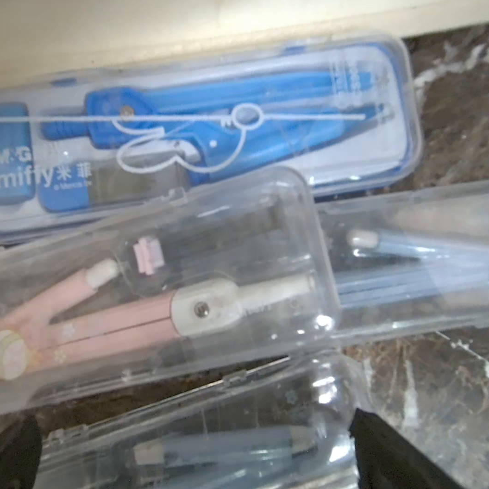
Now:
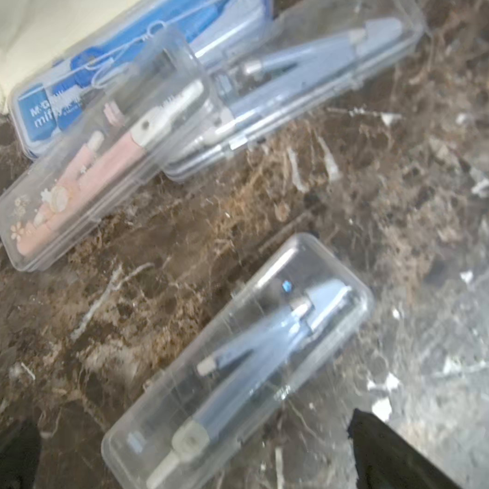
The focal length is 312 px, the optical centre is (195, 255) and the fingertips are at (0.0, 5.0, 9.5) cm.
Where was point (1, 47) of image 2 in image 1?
out of view
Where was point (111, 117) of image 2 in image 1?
[145, 265]
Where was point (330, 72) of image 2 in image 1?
[458, 294]
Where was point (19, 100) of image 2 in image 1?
out of view
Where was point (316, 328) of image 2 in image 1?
out of view
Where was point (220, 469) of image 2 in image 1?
out of view
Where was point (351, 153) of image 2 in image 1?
[438, 399]
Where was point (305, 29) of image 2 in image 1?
[446, 219]
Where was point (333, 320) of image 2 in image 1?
out of view
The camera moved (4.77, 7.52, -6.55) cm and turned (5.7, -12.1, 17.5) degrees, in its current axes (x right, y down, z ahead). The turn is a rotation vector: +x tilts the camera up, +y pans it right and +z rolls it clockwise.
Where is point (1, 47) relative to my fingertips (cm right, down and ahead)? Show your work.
Same point in image 1: out of view, so can't triangulate
Depth by eye ≈ 17.8 cm
Right of the camera ≈ -11.1 cm
Down from the camera ≈ -11.2 cm
Offset = (right, down, depth) - fingertips = (-11.1, -11.2, 17.8) - (0.0, 5.0, 9.5) = (-11.1, -16.2, 8.3) cm
If I closed now, would that point be between the fingertips? no
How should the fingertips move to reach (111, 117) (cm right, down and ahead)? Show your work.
Same point in image 1: (145, 265)
Lens distortion: small
Without the rotation = (145, 265) rotated by (-5.7, 12.1, -17.5) degrees = (220, 300)
Shift in y = 300 - 117 = 183 px
Pixels from centre = 300 - 255 = 45 px
Depth = (focal length · move down - pixels from centre · move ahead) / shift = (312 · 7.52 - 45 · (-6.55)) / 183 = (2346.24 - (-294.75)) / 183 = 2640.99 / 183 = 14.4 cm
Right of the camera ≈ -3.9 cm
Down from the camera ≈ -6.0 cm
Offset = (right, down, depth) - fingertips = (-3.9, -6.0, 14.4) - (0.0, 5.0, 9.5) = (-3.9, -11.0, 4.9) cm
If I closed now, would that point be between the fingertips? no
